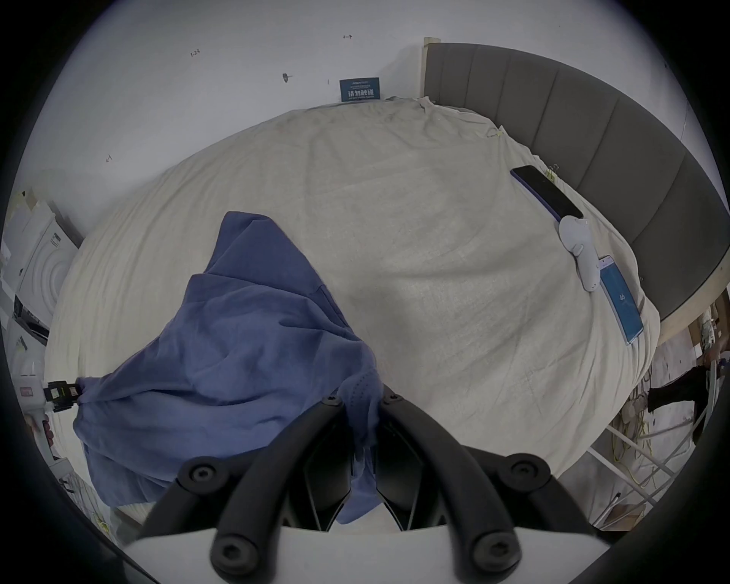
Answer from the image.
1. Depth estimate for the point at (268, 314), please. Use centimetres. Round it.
18 centimetres
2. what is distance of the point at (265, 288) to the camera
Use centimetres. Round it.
19 centimetres
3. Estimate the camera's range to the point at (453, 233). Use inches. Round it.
10 inches
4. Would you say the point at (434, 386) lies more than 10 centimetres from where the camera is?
Yes
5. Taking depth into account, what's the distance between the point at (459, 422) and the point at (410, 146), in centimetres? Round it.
46 centimetres
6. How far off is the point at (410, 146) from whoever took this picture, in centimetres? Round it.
37 centimetres
